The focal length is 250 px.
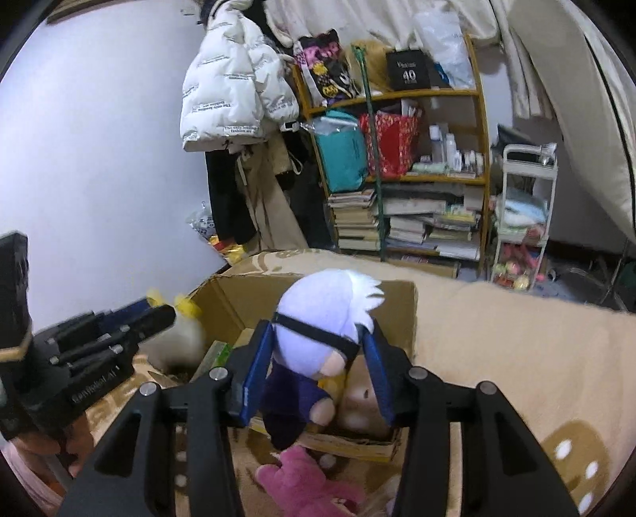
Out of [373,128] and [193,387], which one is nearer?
[193,387]

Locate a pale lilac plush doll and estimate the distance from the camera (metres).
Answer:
(318, 318), 0.112 metres

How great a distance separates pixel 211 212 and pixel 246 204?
0.21 meters

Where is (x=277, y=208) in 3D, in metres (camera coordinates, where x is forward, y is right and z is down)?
(1.088, -0.180, -0.250)

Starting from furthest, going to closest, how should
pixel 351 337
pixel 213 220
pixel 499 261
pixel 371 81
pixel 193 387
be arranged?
pixel 213 220 > pixel 499 261 > pixel 371 81 > pixel 351 337 > pixel 193 387

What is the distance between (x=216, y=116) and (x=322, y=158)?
0.45 meters

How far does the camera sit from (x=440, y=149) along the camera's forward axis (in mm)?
791

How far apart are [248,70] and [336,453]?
39.92 inches

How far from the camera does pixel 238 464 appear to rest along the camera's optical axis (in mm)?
189

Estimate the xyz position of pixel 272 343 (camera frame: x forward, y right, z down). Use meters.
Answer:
(0.110, -0.021, 0.037)

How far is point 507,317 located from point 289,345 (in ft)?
1.05

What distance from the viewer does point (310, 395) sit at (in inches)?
4.49

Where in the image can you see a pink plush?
(302, 481)

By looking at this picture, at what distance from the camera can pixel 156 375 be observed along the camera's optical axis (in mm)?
171

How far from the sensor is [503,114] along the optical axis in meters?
0.67

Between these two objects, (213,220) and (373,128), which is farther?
(213,220)

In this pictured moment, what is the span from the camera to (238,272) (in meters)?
0.57

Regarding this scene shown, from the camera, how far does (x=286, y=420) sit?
0.374ft

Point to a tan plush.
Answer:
[357, 401]

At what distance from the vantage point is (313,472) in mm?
153
